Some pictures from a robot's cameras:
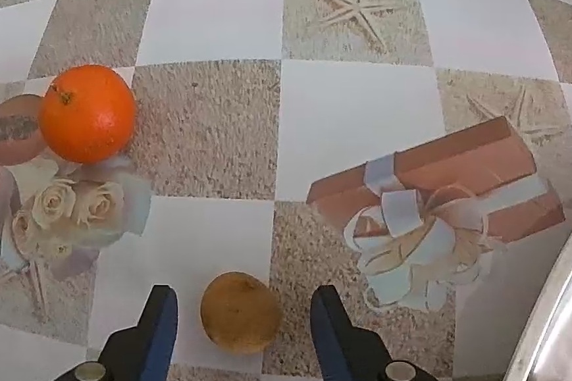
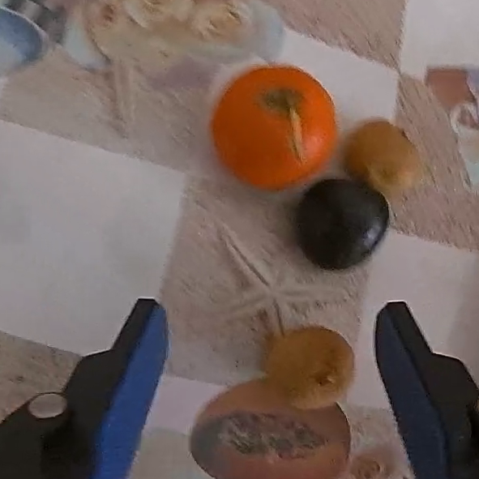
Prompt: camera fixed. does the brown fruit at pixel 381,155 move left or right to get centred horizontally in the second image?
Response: left

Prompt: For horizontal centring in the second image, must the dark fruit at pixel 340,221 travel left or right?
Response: left

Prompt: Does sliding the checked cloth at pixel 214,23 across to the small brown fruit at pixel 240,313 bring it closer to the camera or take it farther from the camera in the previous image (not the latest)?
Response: closer

